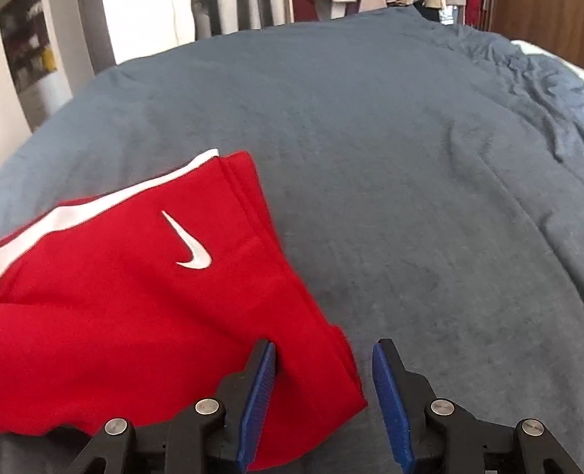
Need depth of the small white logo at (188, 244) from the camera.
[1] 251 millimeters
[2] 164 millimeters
2
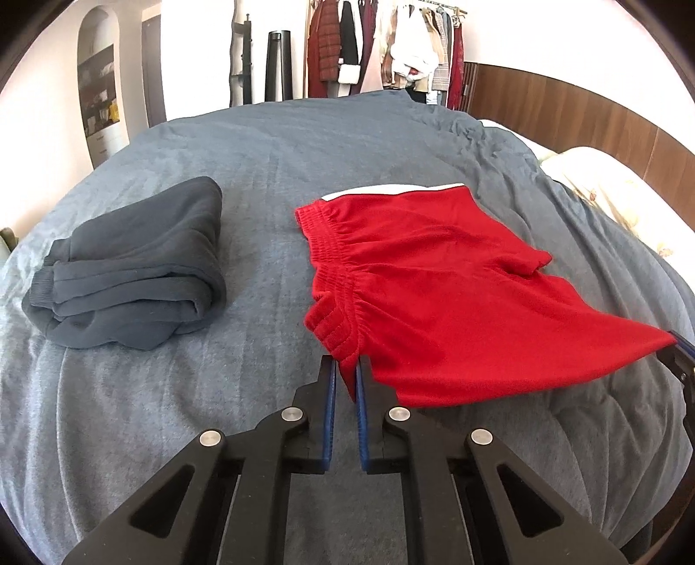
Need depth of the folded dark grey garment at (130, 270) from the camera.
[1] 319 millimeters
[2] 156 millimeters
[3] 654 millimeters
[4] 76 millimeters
2
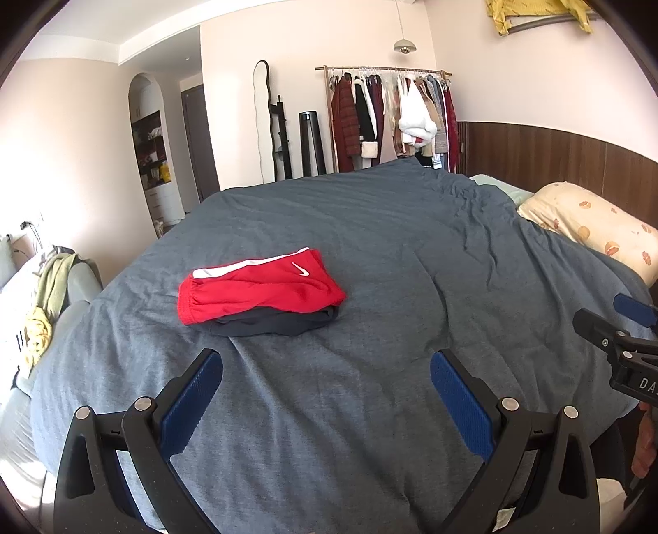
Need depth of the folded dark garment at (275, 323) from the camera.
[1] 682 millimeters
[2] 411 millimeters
2
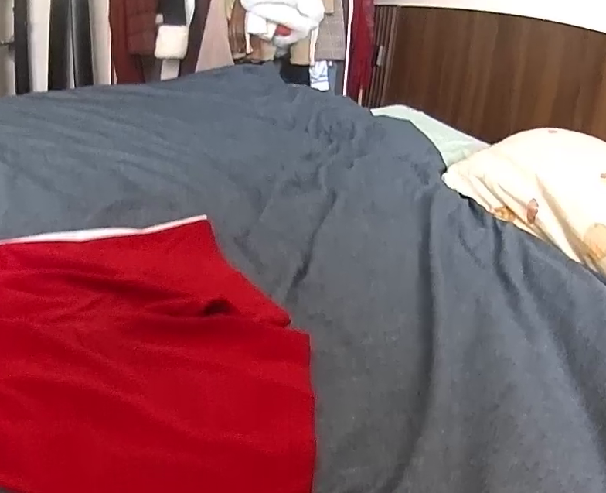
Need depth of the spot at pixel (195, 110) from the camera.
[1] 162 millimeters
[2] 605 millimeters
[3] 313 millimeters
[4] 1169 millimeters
4
